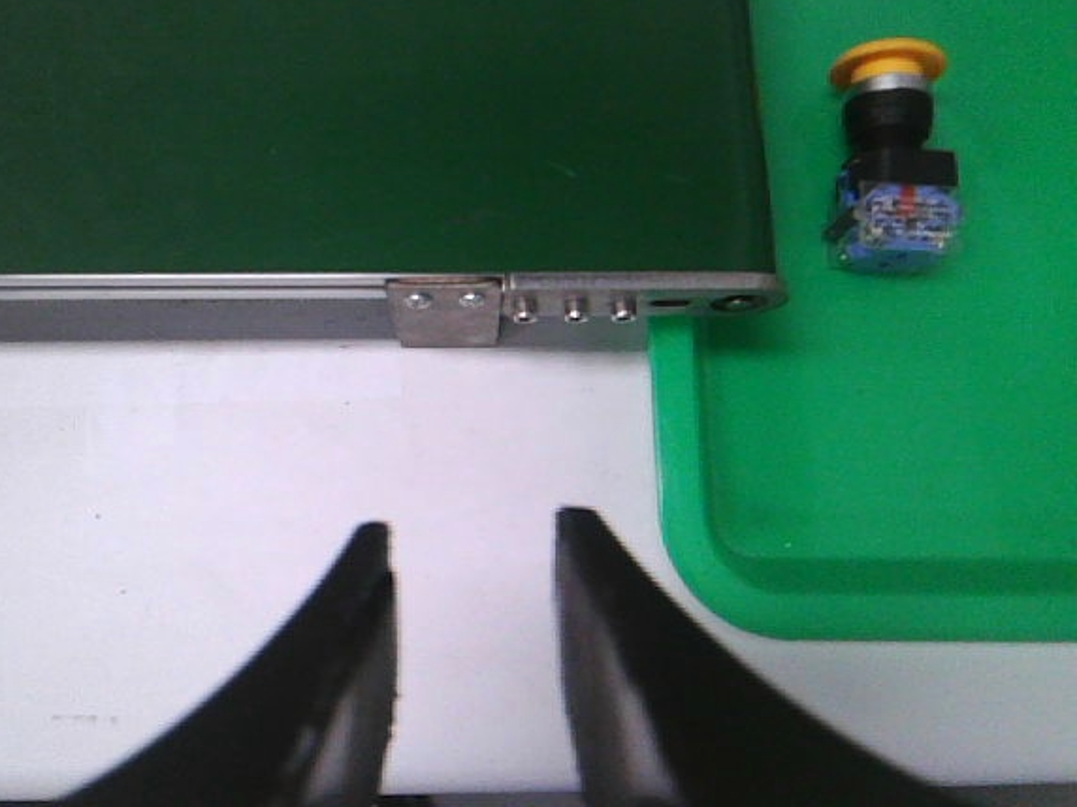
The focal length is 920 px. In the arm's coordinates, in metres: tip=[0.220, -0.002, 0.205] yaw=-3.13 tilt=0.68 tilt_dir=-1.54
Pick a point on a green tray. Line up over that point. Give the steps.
Green tray: at (870, 439)
Where the gripper would land: (497, 620)
Error right in the image ≈ 0.127 m
Error up in the image ≈ 0.058 m
Image right, in the arm's axes = (cos(yaw), sin(yaw)) = (cos(-3.13), sin(-3.13)) = (-1.000, -0.012)
Image up, in the arm's axes = (-sin(yaw), cos(yaw)) = (0.012, -1.000)
Move = error right * image right + error up * image up = 0.127 * (-1.000, -0.012) + 0.058 * (0.012, -1.000) = (-0.126, -0.060) m
New position = tip + move = (0.220, -0.002) + (-0.126, -0.060) = (0.094, -0.062) m
Length of the move = sqrt((-0.126)^2 + (-0.060)^2) = 0.140 m
Lined up before moving (within 0.02 m)? 0.140 >= 0.02, so no
